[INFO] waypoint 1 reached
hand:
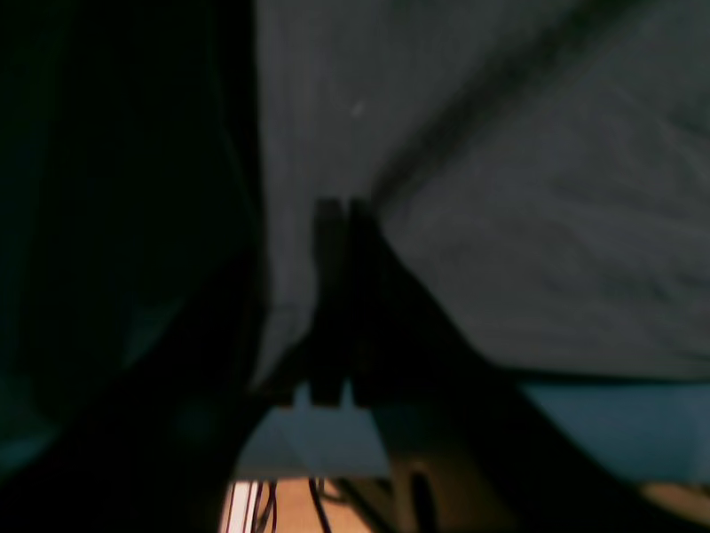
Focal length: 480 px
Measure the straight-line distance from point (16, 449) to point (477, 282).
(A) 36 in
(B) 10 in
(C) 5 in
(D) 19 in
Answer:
(C) 5 in
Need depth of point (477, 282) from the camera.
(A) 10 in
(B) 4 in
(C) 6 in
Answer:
(C) 6 in
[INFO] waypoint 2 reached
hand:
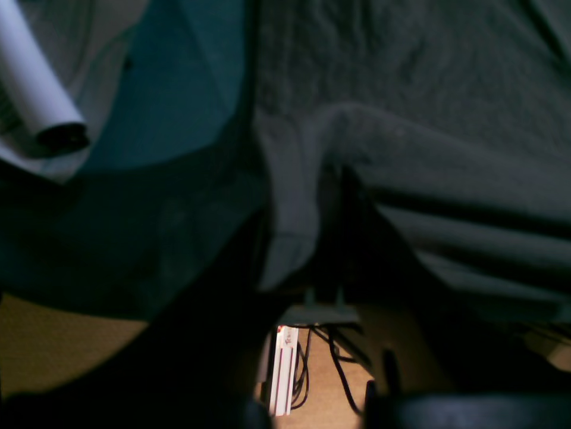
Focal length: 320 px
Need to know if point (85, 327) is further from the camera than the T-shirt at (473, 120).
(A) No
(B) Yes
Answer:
(B) Yes
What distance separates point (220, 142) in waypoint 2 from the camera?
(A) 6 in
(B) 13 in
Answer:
(A) 6 in
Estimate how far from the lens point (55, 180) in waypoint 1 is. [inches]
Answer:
4 in
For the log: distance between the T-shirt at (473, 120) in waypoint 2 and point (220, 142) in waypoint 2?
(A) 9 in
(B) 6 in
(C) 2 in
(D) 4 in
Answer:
(B) 6 in
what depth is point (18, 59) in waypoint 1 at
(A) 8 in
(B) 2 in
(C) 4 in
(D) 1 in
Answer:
(C) 4 in
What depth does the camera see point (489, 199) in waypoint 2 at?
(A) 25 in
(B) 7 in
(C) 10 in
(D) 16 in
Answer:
(B) 7 in
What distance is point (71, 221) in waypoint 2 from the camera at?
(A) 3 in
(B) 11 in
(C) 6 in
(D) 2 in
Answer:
(C) 6 in
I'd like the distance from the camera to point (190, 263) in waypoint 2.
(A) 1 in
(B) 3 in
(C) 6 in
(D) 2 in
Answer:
(C) 6 in
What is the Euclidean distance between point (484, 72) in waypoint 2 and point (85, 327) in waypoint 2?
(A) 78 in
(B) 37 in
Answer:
(B) 37 in
